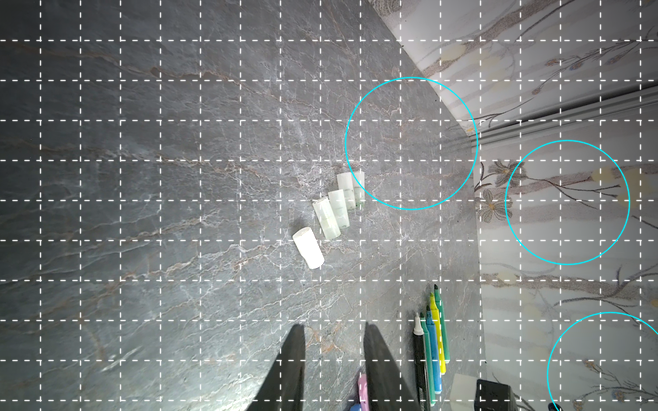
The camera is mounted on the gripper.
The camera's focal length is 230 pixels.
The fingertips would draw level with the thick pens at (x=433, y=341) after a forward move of 6.5 inches.
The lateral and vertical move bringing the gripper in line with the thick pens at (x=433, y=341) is 6.0 inches to the right and 9.9 inches down.
